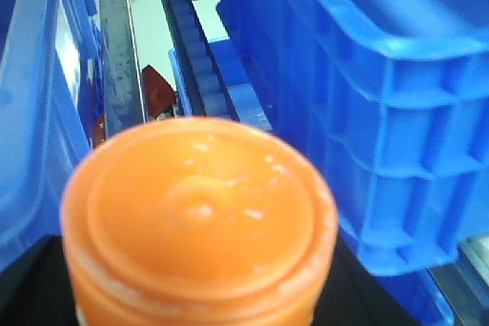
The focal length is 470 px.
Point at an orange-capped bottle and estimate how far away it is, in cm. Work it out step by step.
Location: (199, 217)
Endpoints: (64, 248), (334, 248)
Size in pixels = 334 - 64 = 270 px
Physical size ≈ 4.5 cm
Distance from the camera = focal length · physical size / size in pixels = 470 · 4.5 / 270 = 7.8 cm
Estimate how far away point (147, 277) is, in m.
0.073
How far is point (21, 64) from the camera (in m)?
0.207
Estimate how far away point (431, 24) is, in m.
0.540
